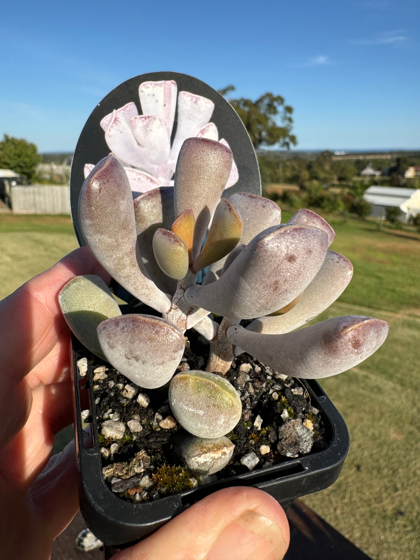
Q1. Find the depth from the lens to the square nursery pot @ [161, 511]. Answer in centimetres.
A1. About 11.6 cm from the camera.

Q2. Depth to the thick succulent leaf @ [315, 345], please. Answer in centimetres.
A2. Looks like 11.1 cm.

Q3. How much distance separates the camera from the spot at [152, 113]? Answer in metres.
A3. Estimated at 0.186 m.

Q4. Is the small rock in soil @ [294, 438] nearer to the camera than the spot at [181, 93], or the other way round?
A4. Pretty sure it's the small rock in soil @ [294, 438].

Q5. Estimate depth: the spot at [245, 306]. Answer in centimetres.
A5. Roughly 11.0 cm.

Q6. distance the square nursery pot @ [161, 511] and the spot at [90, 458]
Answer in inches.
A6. They're about 0.9 in apart.

